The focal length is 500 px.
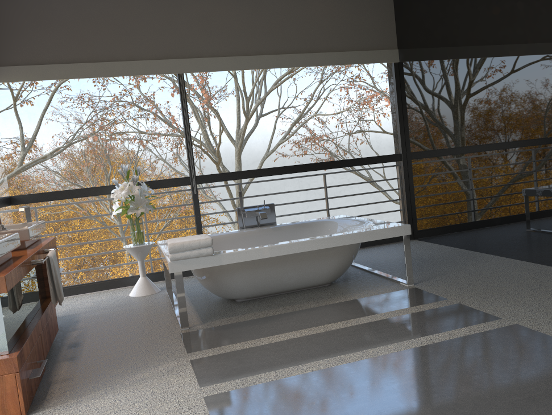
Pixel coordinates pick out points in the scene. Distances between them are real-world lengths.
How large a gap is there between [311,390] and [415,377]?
20.1 inches

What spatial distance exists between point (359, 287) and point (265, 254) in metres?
0.99

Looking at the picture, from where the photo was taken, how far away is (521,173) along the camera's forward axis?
14.6ft

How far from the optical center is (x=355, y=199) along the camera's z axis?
7880 mm

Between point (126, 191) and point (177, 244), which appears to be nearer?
point (177, 244)

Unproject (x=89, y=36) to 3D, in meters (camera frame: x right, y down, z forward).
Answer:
(-1.89, -1.73, 5.09)

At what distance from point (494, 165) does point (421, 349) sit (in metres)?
2.62

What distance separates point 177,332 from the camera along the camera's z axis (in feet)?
11.7

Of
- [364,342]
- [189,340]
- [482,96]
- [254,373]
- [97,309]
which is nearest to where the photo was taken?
[254,373]

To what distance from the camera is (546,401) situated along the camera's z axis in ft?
6.91

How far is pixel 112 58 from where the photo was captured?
5.16 m

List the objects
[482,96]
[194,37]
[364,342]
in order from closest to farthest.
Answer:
[364,342]
[482,96]
[194,37]

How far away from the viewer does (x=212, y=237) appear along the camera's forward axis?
482 centimetres

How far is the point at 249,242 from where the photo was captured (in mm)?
4877

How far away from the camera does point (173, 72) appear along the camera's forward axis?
5334 mm

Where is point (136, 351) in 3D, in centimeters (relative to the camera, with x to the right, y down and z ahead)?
(-90, 93, 327)

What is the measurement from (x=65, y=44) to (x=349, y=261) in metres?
3.52

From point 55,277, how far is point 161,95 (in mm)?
4385

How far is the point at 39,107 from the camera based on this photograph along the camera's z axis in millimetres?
6995

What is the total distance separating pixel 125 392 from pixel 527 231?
142 inches

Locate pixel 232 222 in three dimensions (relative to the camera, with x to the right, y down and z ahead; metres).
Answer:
(-0.74, 0.26, 8.51)

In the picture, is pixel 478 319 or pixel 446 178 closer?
pixel 478 319

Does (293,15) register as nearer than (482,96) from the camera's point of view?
No
